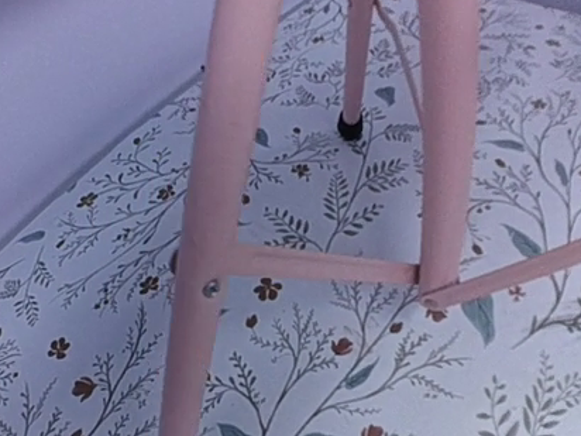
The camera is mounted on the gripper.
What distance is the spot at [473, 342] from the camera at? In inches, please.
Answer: 9.4 in
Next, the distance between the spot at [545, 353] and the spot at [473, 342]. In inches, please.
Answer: 1.6 in
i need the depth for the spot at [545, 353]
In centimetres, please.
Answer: 22.4 cm
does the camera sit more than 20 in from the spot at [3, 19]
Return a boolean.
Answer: False
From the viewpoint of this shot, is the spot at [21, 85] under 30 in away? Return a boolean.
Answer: True
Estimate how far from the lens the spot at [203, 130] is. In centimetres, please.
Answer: 9.9 cm
